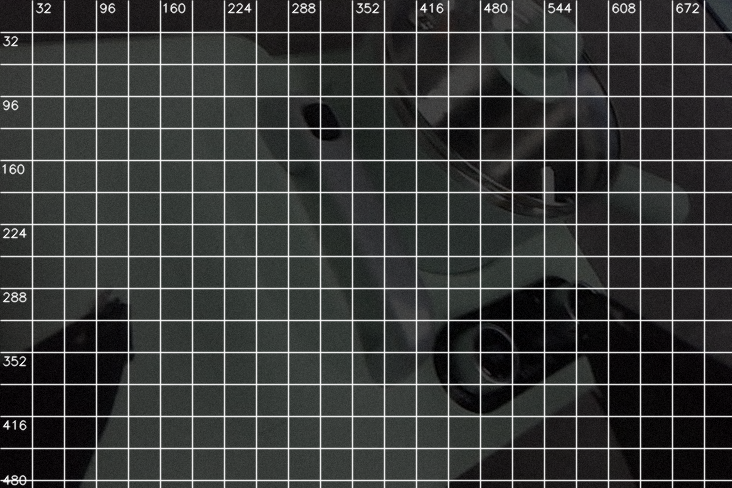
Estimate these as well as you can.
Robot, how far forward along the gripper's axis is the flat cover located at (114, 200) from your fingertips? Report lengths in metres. approximately 0.153 m
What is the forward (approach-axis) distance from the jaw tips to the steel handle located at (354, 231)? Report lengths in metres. approximately 0.152 m
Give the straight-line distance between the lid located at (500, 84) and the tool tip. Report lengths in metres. approximately 0.235 m
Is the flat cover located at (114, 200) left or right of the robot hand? left
